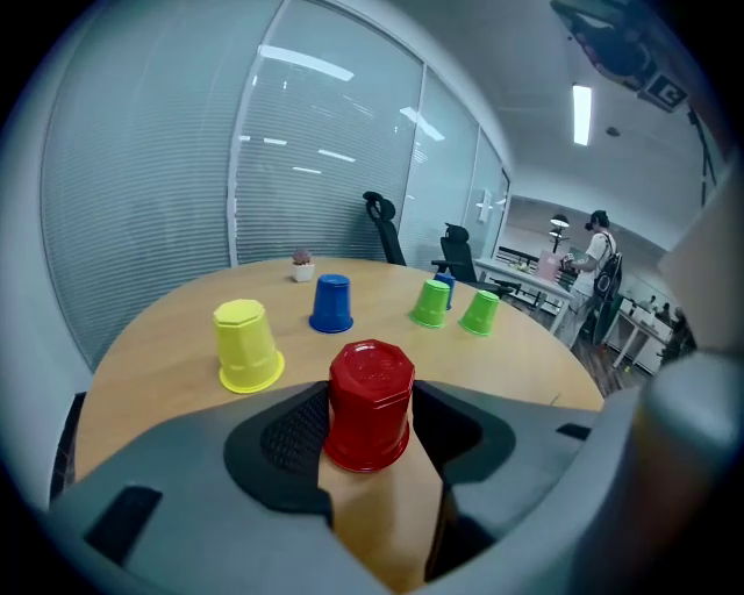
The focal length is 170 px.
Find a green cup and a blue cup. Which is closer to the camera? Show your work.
Green cup: pixel (431, 302), depth ≈ 31.3 cm
Blue cup: pixel (331, 305), depth ≈ 25.3 cm
Depths: 25.3 < 31.3
Closer to the camera: blue cup
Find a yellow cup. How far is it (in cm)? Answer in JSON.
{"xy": [244, 344], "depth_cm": 13.4}
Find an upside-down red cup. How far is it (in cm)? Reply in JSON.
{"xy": [369, 401], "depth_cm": 7.5}
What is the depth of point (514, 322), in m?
0.396
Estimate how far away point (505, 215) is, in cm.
282.2
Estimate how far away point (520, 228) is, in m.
3.998
